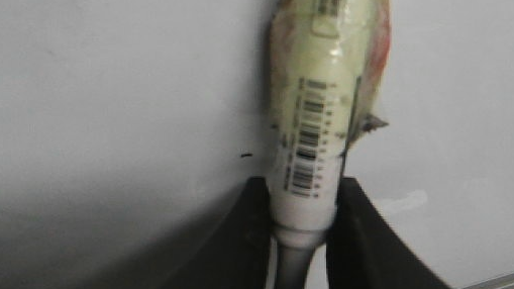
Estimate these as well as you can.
Distance of the white marker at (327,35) from the gripper fingertips? Tell me briefly. Estimated at 4.5 cm.
